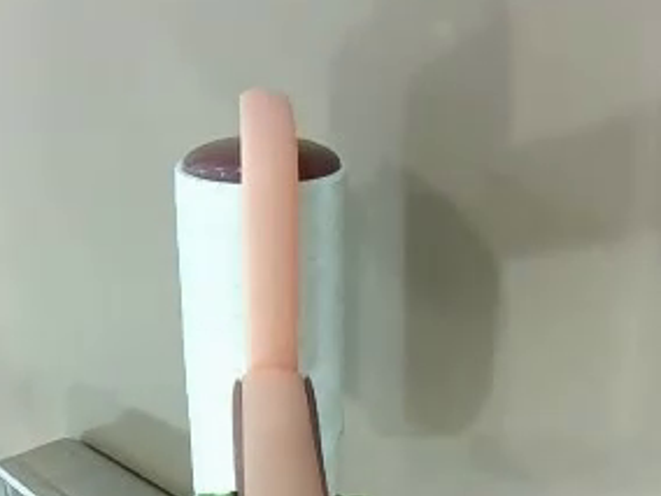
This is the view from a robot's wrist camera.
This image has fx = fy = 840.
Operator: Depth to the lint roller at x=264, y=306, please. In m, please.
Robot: Approximately 0.18 m
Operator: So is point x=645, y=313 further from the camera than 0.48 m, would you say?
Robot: No
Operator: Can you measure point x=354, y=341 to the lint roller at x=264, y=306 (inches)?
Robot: Approximately 4 in
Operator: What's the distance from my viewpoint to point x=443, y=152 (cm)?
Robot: Approximately 23 cm
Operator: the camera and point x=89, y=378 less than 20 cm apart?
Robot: No
